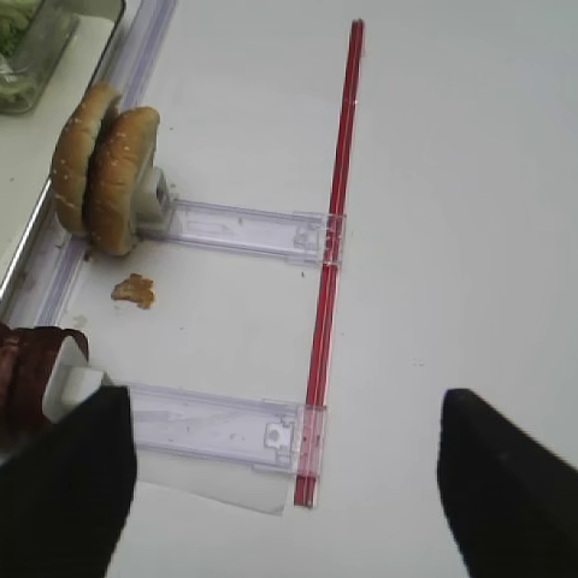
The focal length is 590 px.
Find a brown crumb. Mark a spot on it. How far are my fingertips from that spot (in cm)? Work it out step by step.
Where the fingertips would meet: pixel (286, 433), depth: about 11.9 cm
Brown crumb: pixel (135, 289), depth: about 36.6 cm
Forward = object depth - fingertip depth = 36.6 - 11.9 = 24.7 cm
Right of the fingertips: about -9.4 cm
Down from the fingertips: about -2.1 cm
Distance = sqrt(forward^2 + right^2 + down^2) = sqrt(24.7^2 + (-9.4)^2 + (-2.1)^2) = 26.5 cm
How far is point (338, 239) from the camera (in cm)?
39.4
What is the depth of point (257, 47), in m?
0.485
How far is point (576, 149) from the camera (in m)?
0.445
